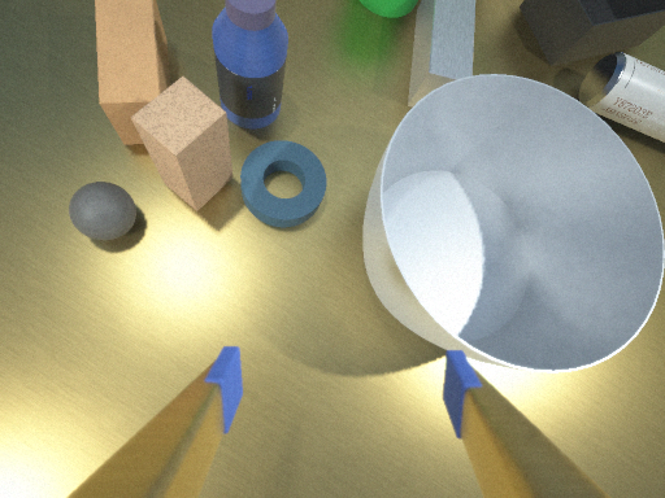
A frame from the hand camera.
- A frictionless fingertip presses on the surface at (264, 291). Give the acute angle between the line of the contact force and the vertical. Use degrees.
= 0
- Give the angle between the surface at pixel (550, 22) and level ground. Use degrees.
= 90
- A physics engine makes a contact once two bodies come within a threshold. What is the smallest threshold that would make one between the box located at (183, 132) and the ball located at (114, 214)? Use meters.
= 0.025
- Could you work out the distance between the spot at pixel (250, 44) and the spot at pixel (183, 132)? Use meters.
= 0.076
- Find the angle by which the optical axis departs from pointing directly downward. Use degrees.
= 18
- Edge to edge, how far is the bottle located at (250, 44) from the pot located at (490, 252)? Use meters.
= 0.093
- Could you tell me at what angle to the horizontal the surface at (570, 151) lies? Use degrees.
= 83
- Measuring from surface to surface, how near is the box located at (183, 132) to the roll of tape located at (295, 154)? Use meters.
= 0.007
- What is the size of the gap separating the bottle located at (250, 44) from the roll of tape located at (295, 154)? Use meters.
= 0.024
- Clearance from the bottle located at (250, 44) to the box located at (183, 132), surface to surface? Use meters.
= 0.036
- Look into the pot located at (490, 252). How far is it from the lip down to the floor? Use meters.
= 0.101
